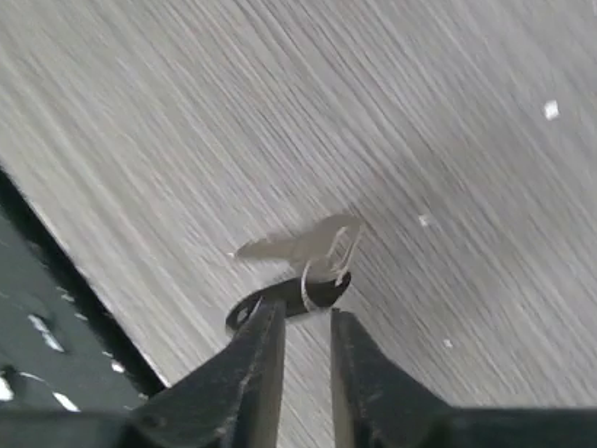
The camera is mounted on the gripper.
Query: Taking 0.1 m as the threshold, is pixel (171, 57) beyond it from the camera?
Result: yes
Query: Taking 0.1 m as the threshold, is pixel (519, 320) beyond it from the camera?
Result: yes
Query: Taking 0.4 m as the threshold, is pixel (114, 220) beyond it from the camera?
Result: no
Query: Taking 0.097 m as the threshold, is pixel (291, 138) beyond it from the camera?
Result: yes
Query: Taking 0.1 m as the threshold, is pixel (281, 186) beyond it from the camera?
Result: yes
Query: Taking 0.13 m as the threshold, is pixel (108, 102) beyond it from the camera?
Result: yes
